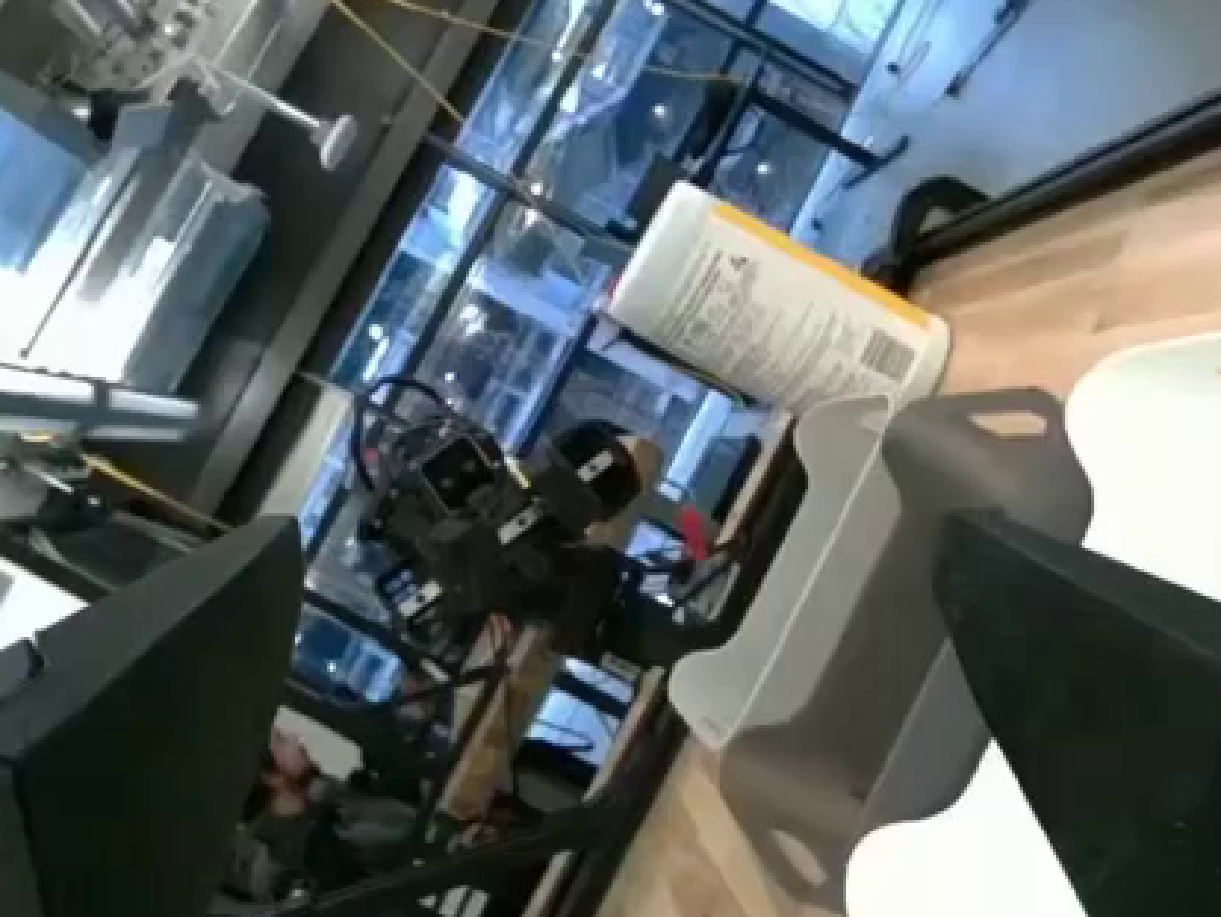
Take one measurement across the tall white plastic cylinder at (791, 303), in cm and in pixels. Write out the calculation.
Real size ≈ 10.6 cm
Endpoints: (743, 394), (818, 253)
Apparent size = sqrt((818 - 743)^2 + (394 - 253)^2) = 160 px
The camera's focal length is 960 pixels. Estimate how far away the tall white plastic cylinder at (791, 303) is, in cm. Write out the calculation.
Distance from the camera = focal length * real size / apparent size = 960 * 10.6 / 160 = 63.6 cm
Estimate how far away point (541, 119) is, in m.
4.406
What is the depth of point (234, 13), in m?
3.685
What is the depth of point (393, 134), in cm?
436.2
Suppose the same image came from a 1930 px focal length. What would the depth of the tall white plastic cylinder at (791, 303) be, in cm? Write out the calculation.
Distance from the camera = focal length * real size / apparent size = 1930 * 10.6 / 160 = 127.9 cm
